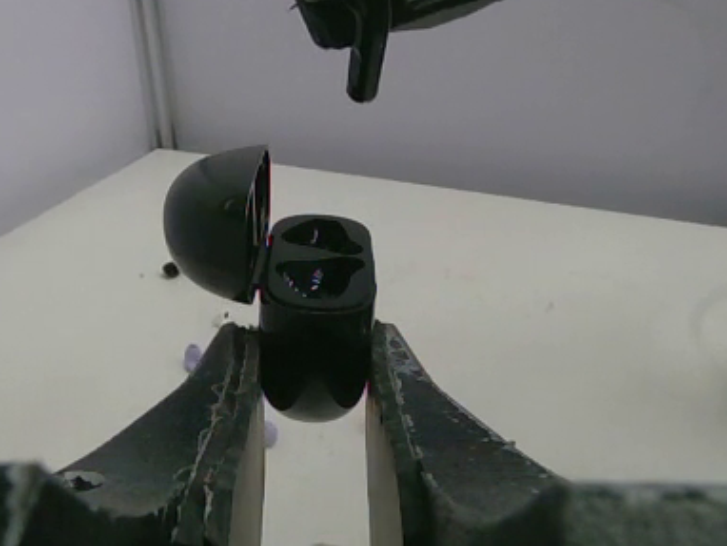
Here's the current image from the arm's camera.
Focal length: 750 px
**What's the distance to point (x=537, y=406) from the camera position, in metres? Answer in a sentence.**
Looking through the camera, point (x=537, y=406) is about 0.506 m away.

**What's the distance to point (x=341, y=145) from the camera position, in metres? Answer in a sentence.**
Looking through the camera, point (x=341, y=145) is about 0.888 m away.

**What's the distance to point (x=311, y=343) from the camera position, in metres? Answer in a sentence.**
Looking through the camera, point (x=311, y=343) is about 0.123 m away.

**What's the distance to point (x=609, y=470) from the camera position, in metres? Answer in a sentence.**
Looking through the camera, point (x=609, y=470) is about 0.454 m away.

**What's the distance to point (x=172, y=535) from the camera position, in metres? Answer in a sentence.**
Looking through the camera, point (x=172, y=535) is about 0.054 m away.

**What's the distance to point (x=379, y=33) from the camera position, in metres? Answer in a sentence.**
Looking through the camera, point (x=379, y=33) is about 0.124 m away.

